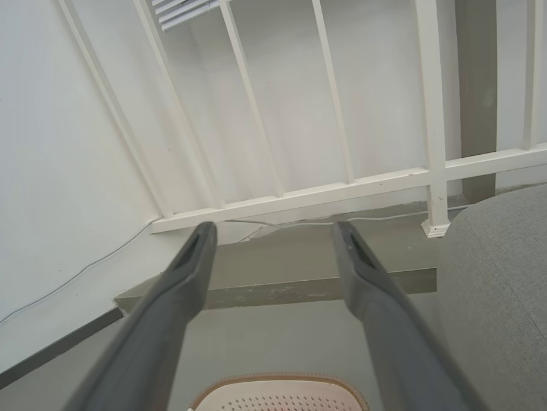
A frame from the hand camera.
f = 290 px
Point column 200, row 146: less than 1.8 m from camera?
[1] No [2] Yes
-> [2]
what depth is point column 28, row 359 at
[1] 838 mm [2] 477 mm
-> [1]
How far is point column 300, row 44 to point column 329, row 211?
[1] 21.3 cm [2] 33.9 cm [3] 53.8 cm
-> [3]
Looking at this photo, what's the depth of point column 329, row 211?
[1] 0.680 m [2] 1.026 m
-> [2]
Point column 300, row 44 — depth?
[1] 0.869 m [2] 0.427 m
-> [1]
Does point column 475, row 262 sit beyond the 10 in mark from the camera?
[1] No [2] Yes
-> [2]
